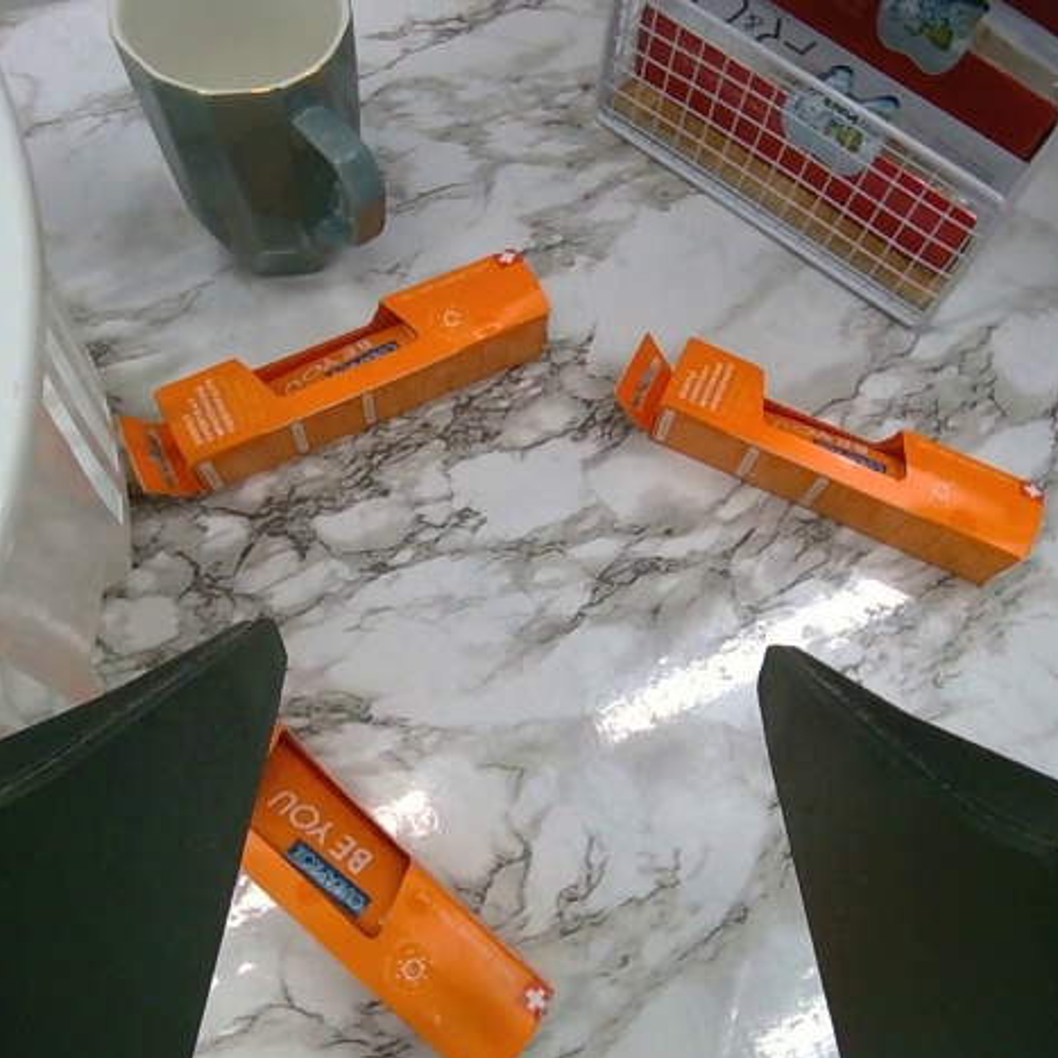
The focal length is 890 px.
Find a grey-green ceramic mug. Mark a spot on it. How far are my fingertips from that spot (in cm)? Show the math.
Where the fingertips would meet: at (509, 666), depth ≈ 14.9 cm
Grey-green ceramic mug: at (248, 116), depth ≈ 30.6 cm
Forward = object depth - fingertip depth = 30.6 - 14.9 = 15.7 cm
Right of the fingertips ≈ -9.8 cm
Down from the fingertips ≈ -17.1 cm
Distance = √(forward² + right² + down²) = √(15.7² + (-9.8)² + (-17.1)²) = 25.2 cm
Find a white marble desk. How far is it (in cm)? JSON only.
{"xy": [565, 612], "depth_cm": 35.7}
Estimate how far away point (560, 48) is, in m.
0.474
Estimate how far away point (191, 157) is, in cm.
32.9
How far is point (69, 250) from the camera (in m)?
0.399
